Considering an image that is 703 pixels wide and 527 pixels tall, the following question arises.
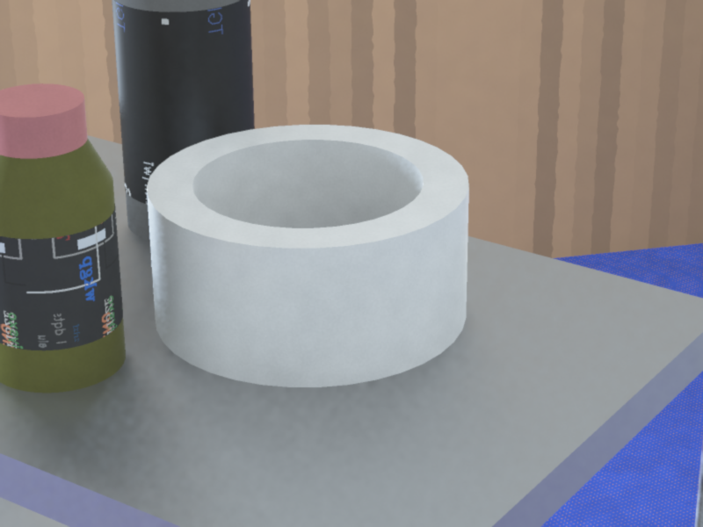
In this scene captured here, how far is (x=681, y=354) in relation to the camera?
1.841ft

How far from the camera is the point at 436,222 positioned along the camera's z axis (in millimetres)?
538

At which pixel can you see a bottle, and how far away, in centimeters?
(55, 246), 51.9 centimeters

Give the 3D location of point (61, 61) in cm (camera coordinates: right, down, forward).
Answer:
(-63.3, -44.1, 376.4)

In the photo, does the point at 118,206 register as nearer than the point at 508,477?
No

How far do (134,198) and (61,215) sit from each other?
126mm

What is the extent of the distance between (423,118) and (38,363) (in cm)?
349.8

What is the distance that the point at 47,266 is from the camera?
0.521 m

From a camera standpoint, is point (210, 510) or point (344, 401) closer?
point (210, 510)

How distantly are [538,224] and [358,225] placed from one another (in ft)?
12.066

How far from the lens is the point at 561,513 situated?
3.219 meters

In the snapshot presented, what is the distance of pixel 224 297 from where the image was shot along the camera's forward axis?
1.755ft

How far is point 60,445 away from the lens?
51.1 centimetres

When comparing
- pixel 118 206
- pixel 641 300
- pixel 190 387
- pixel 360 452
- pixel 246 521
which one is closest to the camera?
pixel 246 521

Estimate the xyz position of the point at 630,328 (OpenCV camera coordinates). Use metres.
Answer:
(0.093, 0.022, 0.575)

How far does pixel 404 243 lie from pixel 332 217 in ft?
0.287

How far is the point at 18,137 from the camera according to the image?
51.1 centimetres

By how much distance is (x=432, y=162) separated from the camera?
582mm
